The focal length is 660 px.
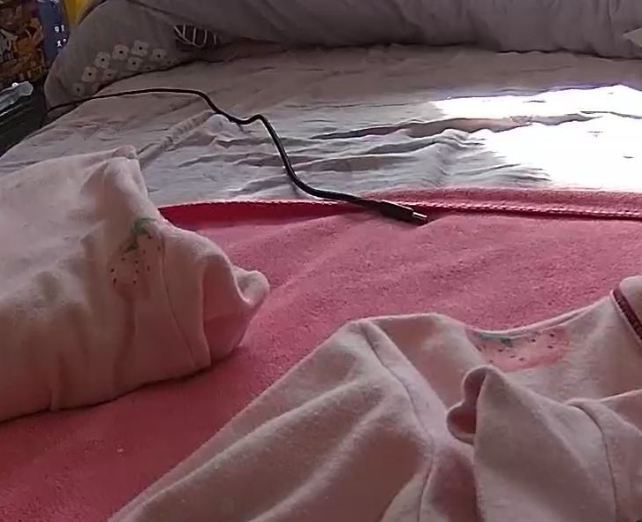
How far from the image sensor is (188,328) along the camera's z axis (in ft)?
0.684

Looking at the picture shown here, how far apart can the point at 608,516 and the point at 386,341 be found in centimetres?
8.1

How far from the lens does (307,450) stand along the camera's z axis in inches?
5.60

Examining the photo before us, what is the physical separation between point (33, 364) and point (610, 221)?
0.266 m

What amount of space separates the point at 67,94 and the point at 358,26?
0.408 meters

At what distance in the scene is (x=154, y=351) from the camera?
0.689 ft

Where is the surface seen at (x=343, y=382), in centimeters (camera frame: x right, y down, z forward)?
(0.5, 3.0, 16.2)

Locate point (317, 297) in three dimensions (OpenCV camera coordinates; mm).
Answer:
(-1, 14, 258)

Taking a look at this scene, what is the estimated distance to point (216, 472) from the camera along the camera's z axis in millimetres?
139

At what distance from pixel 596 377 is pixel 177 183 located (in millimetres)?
331

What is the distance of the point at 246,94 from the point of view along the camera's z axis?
67.2cm

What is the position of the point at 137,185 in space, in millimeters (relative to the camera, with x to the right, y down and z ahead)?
(-73, -31, 254)

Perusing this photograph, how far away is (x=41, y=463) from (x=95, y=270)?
68 mm

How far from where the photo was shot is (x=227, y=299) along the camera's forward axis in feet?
0.686

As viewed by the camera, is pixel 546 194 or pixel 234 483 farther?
pixel 546 194

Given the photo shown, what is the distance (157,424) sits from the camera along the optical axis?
198mm

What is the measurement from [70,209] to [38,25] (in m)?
1.755

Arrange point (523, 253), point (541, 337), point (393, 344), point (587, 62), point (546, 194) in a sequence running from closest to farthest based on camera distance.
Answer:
1. point (393, 344)
2. point (541, 337)
3. point (523, 253)
4. point (546, 194)
5. point (587, 62)

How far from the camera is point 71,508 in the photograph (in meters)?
0.166

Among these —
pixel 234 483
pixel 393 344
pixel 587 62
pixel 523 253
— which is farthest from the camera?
pixel 587 62

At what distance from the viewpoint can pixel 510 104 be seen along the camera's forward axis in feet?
1.765

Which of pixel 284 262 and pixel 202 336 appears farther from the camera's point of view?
pixel 284 262

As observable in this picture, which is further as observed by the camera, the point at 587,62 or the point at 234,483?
the point at 587,62
